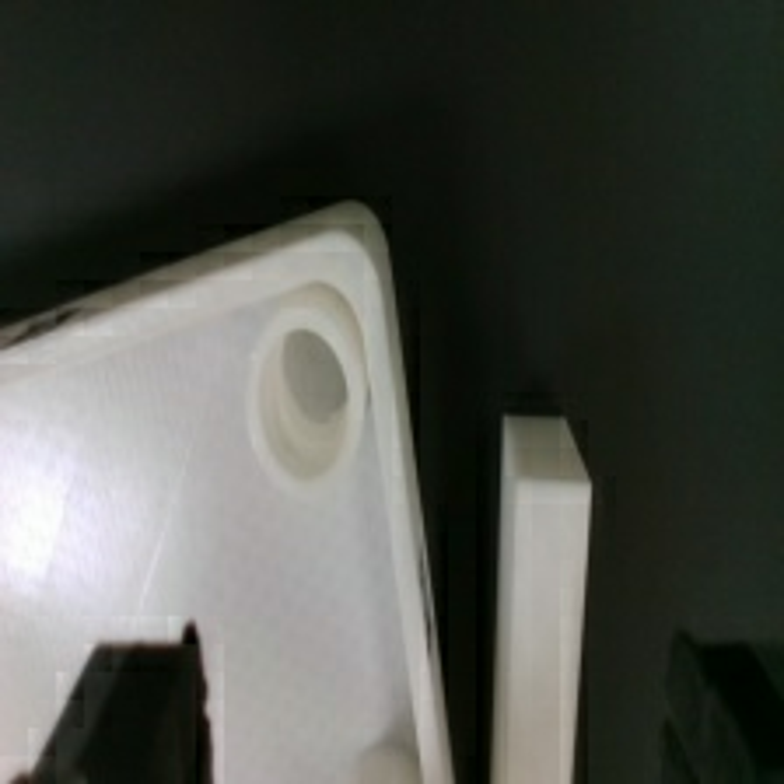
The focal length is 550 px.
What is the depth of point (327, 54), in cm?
16.6
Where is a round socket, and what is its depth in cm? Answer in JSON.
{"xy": [309, 379], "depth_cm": 17.7}
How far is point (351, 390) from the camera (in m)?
0.158
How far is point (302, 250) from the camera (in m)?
0.147
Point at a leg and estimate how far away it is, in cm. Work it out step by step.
Position in the image: (537, 579)
Opposite edges: (499, 598), (583, 601)
Span in the image = √((583 - 499)² + (601 - 598)²) = 84 px
Actual span ≈ 2.4 cm
Depth = focal length · actual span / span in the image = 550 · 2.4 / 84 = 15.7 cm
